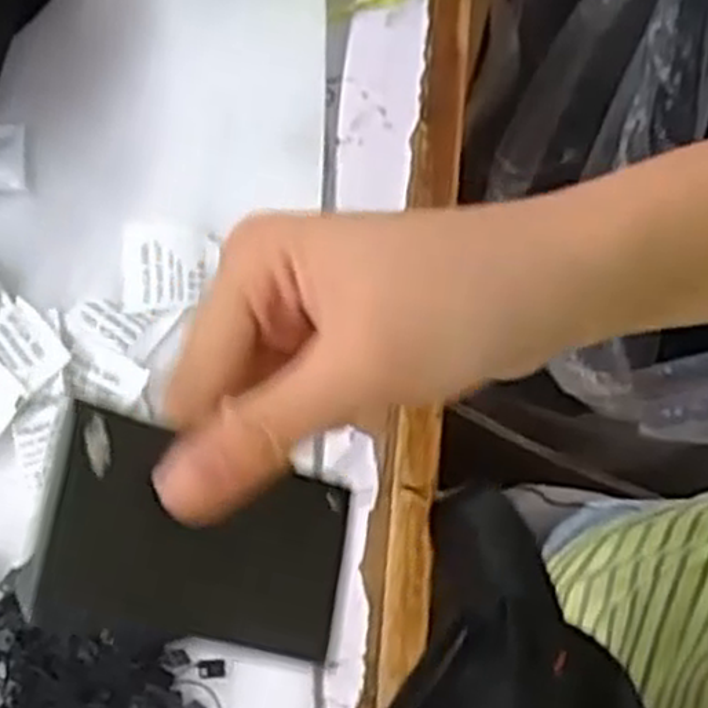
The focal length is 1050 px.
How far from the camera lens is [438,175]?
0.483m

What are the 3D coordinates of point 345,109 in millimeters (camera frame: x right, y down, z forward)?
(-5, -112, 499)

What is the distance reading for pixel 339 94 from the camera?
50.0 cm

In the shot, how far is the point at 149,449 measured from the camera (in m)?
0.238

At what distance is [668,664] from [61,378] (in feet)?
0.846

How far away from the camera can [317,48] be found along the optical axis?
50.0 cm

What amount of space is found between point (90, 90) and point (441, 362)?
1.034ft

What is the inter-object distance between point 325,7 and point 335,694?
12.41 inches

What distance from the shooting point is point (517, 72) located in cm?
74.5

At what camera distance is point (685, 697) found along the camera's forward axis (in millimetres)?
351

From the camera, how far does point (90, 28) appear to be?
511mm

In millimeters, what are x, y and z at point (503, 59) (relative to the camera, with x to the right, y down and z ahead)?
(100, -198, 752)

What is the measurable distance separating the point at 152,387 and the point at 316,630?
0.188m

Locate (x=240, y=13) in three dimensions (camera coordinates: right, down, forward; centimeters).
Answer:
(-5.5, -16.1, 51.2)

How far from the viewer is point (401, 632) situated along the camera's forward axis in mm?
397

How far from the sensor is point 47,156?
48.2cm

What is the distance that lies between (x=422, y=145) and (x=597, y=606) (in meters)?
0.215
